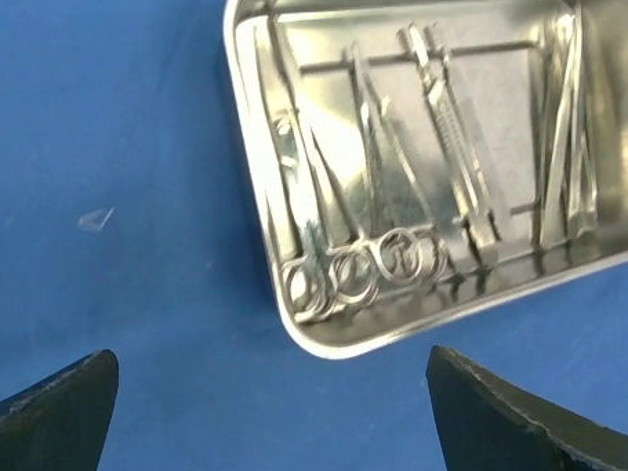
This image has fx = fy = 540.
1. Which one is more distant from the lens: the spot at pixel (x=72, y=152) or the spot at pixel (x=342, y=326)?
The spot at pixel (x=342, y=326), it's more distant.
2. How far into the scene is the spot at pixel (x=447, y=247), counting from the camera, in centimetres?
Close to 29.2 cm.
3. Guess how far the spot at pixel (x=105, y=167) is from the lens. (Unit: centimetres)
22.3 cm from the camera.
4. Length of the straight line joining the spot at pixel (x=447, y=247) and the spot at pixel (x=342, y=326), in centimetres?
Somewhere around 7.7 cm.
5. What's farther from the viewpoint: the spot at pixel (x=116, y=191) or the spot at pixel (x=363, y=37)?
Farther: the spot at pixel (x=363, y=37)
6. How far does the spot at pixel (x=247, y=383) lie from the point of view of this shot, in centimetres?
About 24.9 cm.
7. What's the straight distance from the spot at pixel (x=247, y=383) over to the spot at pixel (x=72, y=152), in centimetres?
About 12.7 cm.
